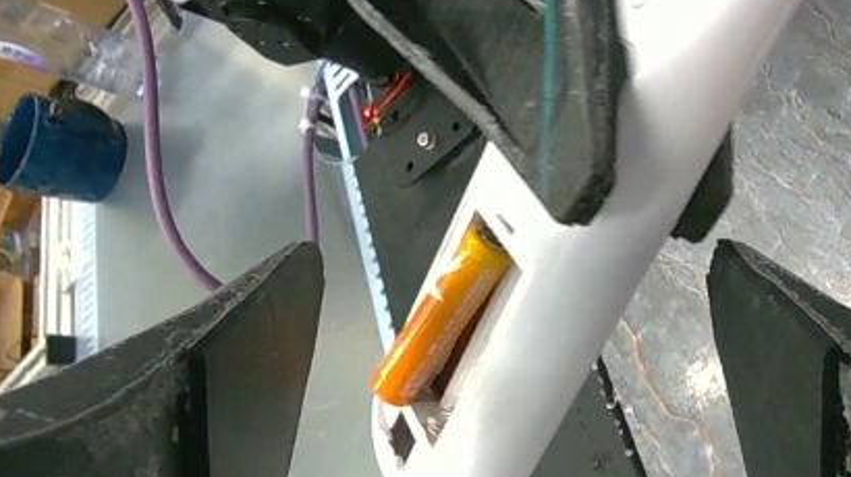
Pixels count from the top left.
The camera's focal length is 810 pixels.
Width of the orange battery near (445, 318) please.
Probably around 0.4 in.
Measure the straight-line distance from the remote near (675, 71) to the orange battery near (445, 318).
Just about 2.7 in.
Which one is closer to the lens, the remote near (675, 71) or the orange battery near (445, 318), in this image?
The remote is closest.
